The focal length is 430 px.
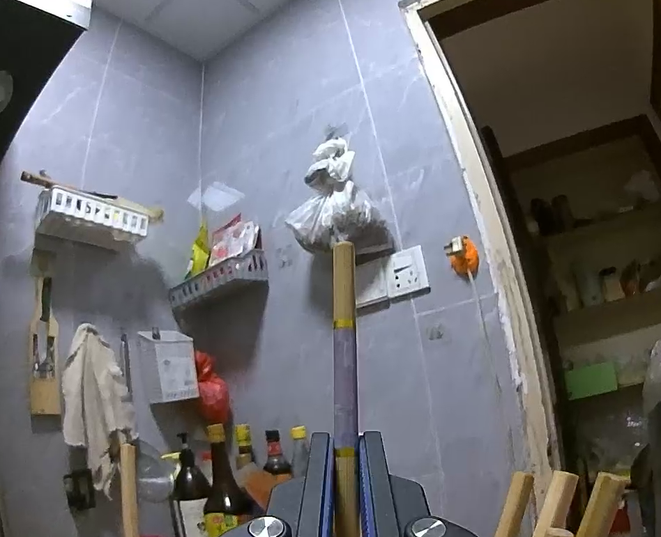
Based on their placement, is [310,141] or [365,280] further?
[310,141]

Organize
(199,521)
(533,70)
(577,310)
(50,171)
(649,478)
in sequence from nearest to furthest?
1. (199,521)
2. (50,171)
3. (649,478)
4. (533,70)
5. (577,310)

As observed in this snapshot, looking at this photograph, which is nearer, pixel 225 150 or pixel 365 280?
pixel 365 280

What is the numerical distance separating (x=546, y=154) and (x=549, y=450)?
1.75 meters

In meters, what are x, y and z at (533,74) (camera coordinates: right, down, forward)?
(0.842, -0.862, 1.553)

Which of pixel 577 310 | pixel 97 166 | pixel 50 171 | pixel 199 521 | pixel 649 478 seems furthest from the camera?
pixel 577 310

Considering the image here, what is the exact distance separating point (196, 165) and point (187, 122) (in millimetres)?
172

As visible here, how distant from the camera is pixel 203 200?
1243 mm

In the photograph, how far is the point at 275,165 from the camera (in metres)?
1.10

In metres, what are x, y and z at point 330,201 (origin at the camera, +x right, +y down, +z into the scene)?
(0.000, -0.135, 0.860)

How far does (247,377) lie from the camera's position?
99.5 centimetres

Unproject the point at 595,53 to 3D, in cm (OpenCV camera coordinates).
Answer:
(108.1, -95.3, 138.7)

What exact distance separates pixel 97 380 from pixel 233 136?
2.632 feet

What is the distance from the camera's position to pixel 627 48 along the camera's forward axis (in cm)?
130.4

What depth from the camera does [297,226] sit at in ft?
2.86

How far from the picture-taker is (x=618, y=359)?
158.3 centimetres

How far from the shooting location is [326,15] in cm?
115.1

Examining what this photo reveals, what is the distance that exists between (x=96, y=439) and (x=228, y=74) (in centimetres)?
120.2

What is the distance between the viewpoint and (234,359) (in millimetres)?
1030

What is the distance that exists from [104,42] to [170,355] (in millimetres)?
1022

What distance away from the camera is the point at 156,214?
0.96m

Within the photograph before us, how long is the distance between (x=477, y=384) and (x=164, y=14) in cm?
148.2
